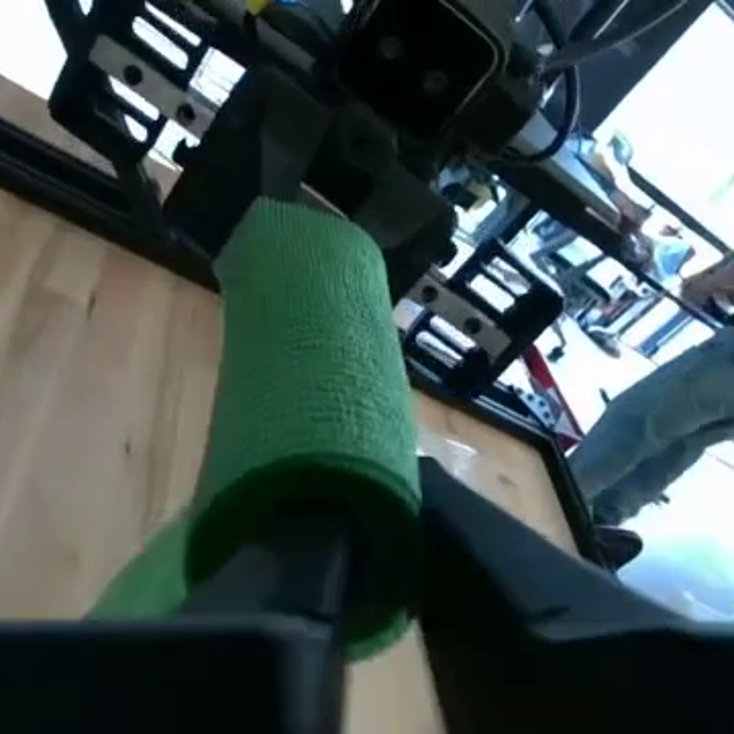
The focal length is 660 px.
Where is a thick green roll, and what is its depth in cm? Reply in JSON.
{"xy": [315, 425], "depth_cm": 8.7}
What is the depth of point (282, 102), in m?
0.188
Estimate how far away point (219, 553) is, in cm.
8.5
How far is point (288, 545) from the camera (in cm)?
7.3
